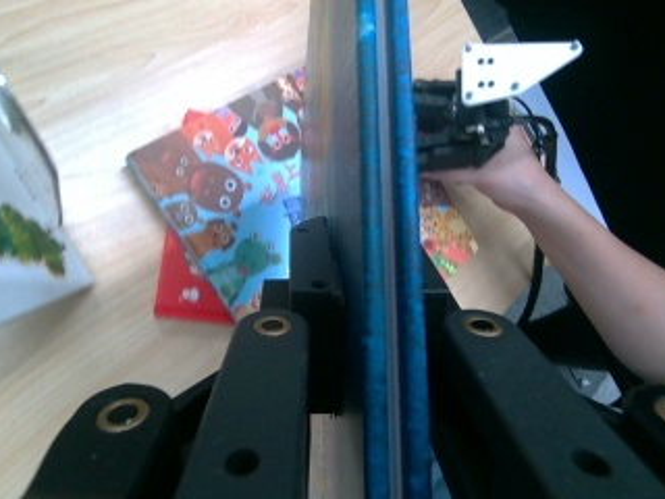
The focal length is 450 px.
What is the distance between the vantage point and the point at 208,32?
40.4 centimetres

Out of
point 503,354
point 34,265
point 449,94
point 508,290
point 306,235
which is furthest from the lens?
point 508,290

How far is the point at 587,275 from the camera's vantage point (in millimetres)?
446

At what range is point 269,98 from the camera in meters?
0.401

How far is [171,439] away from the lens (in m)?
0.059

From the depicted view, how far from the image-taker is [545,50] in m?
0.337

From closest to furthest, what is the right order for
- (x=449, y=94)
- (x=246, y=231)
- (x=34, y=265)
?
(x=34, y=265) < (x=246, y=231) < (x=449, y=94)

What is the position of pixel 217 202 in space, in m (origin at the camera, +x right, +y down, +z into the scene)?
(-0.095, -0.038, 0.364)

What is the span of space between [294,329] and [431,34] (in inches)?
22.05

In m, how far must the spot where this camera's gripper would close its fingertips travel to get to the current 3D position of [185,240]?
0.263

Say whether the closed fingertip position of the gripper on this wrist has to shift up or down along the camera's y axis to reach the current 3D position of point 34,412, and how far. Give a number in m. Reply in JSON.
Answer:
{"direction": "down", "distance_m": 0.108}

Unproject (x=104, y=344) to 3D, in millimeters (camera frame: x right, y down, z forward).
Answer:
(-171, 71, 326)

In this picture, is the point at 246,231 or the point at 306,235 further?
the point at 246,231

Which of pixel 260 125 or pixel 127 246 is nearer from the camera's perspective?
pixel 127 246

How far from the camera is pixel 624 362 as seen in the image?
0.482 meters

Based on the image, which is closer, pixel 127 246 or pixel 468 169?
pixel 127 246

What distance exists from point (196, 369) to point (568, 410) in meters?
0.340

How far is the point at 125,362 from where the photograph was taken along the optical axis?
0.332 meters

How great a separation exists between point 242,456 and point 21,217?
29.3 centimetres

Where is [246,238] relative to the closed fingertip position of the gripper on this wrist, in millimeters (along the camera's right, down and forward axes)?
(-75, -16, 259)

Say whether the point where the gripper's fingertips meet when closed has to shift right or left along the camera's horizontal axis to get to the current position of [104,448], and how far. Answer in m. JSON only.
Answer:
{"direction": "left", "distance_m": 0.030}

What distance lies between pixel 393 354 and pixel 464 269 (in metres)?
0.473

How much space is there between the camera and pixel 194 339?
1.181 feet

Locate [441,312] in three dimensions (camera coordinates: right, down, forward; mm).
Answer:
(19, 11, 81)

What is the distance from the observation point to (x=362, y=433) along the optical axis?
0.221 ft

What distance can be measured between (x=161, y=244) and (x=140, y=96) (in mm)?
126
